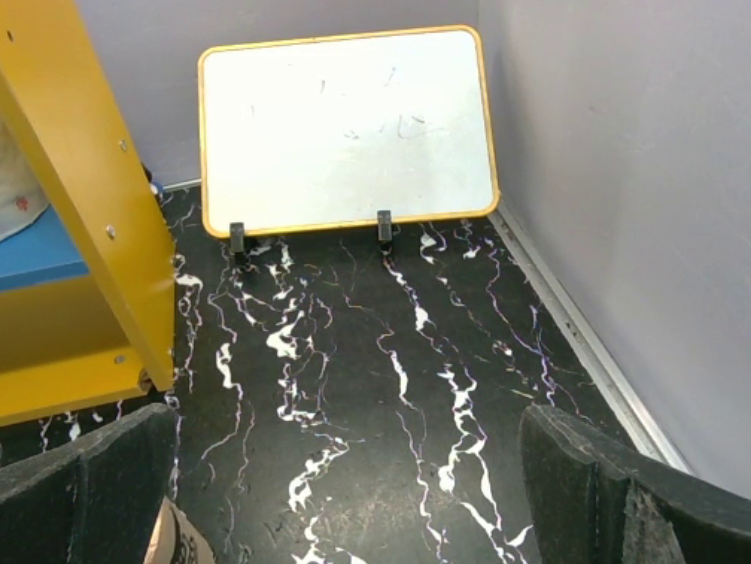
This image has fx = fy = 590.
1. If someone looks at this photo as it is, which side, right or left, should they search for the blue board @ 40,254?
left
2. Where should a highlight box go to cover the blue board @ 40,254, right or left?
left
